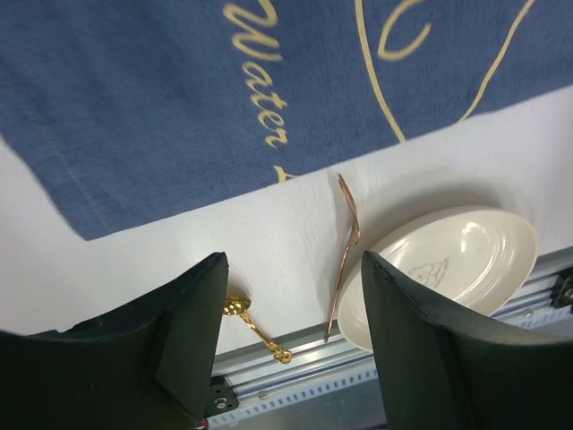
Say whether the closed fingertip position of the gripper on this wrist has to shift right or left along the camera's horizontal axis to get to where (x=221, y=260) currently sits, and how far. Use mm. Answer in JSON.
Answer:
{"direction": "left", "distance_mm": 28}

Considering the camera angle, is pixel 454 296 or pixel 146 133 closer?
pixel 146 133

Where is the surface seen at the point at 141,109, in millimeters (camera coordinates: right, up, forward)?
(-83, 59, 194)

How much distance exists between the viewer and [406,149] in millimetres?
251

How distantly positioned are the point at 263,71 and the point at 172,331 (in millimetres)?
156

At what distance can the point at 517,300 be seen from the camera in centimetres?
42.3

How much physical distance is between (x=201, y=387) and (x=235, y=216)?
158 mm

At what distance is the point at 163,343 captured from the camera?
78 mm

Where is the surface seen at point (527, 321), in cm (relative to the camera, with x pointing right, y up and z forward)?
(30.9, -13.8, 45.2)

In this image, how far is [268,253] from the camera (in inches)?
11.34

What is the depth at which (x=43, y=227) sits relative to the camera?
230 millimetres

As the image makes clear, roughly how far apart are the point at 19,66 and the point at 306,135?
0.508ft

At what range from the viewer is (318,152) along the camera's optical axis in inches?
9.18

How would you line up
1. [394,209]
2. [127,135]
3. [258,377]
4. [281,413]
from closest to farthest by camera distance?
[127,135], [394,209], [258,377], [281,413]

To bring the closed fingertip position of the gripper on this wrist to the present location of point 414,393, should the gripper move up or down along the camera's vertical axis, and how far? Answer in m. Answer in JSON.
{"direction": "down", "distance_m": 0.023}

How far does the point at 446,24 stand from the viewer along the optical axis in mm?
199

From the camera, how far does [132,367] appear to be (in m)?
0.06

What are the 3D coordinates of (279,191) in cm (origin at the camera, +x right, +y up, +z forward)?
(-0.8, 1.7, 25.2)

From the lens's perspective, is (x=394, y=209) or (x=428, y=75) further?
(x=394, y=209)

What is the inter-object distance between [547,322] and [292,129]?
1.543ft

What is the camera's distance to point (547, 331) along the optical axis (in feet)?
1.60

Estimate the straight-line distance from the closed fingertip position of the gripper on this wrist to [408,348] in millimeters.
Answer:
70

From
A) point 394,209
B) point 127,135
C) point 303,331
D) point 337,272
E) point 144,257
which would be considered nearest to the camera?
point 127,135

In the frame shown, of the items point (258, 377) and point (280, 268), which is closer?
point (280, 268)

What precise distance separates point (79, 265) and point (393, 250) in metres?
0.25

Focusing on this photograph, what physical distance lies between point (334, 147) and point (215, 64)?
91 mm

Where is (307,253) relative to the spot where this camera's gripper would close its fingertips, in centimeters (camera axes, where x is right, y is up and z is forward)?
(1.3, -1.4, 14.9)
